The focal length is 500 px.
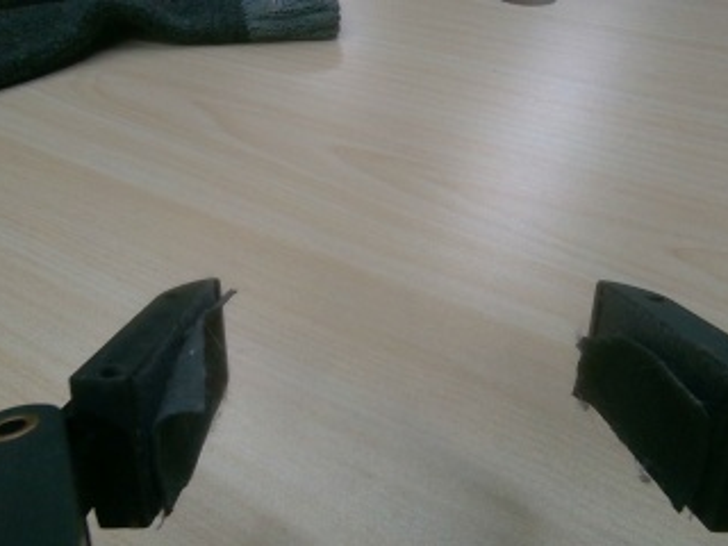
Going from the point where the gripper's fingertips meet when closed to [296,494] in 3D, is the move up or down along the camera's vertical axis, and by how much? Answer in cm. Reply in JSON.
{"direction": "down", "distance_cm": 5.0}

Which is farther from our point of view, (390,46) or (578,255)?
(390,46)

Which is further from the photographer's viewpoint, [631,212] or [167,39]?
[167,39]

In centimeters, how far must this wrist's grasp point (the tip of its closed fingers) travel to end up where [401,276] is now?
6.3

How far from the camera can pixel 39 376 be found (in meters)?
0.149

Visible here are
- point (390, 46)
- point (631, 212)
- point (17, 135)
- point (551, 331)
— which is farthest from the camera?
point (390, 46)

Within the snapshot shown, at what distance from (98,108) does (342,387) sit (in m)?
0.209

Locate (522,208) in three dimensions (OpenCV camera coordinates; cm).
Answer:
(6.3, -2.6, 19.8)

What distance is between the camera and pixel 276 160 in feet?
0.738

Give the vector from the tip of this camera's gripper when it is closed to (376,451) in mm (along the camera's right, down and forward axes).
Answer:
(-4, 41, 20)

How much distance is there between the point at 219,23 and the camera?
307 millimetres

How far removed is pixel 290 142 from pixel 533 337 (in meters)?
0.145

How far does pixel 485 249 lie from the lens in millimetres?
183

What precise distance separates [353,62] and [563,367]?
8.39 inches

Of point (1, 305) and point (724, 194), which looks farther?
point (724, 194)

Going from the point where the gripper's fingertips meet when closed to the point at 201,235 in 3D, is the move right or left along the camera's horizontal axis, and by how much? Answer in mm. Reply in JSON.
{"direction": "left", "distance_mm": 71}

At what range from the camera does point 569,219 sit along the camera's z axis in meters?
0.192

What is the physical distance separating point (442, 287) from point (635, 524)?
0.085m

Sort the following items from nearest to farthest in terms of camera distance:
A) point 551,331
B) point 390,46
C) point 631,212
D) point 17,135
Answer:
1. point 551,331
2. point 631,212
3. point 17,135
4. point 390,46

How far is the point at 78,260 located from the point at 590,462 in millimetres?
180

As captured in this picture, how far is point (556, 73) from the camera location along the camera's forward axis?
0.893 ft

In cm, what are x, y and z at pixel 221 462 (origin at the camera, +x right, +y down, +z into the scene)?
(-3.8, 5.0, 13.1)

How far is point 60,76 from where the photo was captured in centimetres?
27.6

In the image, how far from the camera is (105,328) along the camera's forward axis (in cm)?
16.1

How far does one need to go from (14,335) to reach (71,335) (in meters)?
0.019

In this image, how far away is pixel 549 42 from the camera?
299mm

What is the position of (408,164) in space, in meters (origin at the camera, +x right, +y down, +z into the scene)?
(0.020, -0.048, 0.221)
